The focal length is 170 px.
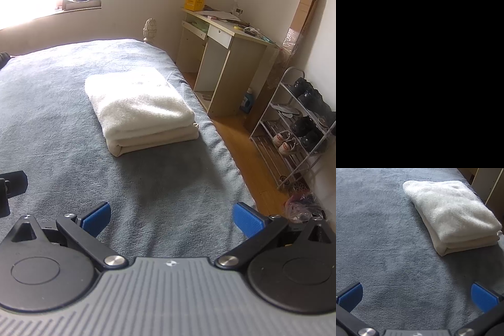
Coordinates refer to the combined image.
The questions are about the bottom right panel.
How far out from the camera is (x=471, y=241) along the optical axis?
48.7 cm

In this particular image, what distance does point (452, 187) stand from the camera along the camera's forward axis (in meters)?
0.551

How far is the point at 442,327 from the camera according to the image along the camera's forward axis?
358 mm

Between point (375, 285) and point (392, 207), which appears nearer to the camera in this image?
point (375, 285)

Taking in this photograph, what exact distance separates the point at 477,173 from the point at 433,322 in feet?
4.618

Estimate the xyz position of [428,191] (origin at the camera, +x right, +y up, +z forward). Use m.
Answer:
(0.028, 0.186, 0.492)

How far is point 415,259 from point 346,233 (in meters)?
0.216

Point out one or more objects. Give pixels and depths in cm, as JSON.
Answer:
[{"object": "grey bed", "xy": [361, 216], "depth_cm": 49.7}, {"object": "folded towel", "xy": [451, 212], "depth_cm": 44.2}]

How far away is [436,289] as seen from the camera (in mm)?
412

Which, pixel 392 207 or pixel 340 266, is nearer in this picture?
pixel 340 266

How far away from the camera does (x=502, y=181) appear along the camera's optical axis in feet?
3.754

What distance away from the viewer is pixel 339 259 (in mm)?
406

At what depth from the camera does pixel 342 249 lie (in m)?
0.424

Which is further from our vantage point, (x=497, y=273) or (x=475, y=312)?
(x=497, y=273)

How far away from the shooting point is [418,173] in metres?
0.739

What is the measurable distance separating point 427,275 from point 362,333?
37.6cm

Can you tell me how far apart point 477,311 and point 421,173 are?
2.145 feet

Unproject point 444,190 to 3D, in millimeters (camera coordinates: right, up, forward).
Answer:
(79, 195, 507)
